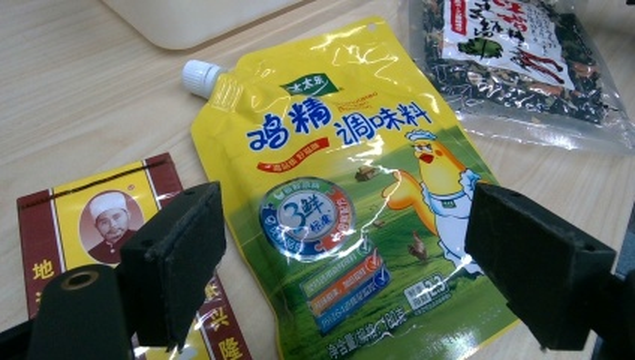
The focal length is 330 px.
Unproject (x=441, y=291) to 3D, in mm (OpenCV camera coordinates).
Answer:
(50, 45, 130)

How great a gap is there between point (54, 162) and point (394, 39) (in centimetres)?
21.7

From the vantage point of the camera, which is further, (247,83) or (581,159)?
(581,159)

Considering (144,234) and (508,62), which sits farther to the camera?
(508,62)

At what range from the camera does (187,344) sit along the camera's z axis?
4.20 inches

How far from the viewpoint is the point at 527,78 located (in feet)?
0.766

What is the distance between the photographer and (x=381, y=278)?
131 millimetres

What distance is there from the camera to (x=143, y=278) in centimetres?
6.3

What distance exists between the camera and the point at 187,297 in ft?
0.235

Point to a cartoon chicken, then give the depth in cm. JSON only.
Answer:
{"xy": [444, 189], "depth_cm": 15.7}

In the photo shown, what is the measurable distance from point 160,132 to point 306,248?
4.39 inches

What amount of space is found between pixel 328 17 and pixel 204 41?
0.108 m

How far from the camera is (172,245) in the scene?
0.216 ft

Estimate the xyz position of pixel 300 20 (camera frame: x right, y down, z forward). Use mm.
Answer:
(-14, -130, 264)

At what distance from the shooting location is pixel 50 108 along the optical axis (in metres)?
0.184

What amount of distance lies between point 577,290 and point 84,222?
0.508 feet

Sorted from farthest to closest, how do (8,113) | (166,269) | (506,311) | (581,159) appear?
(581,159), (8,113), (506,311), (166,269)

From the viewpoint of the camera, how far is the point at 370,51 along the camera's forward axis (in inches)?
8.71
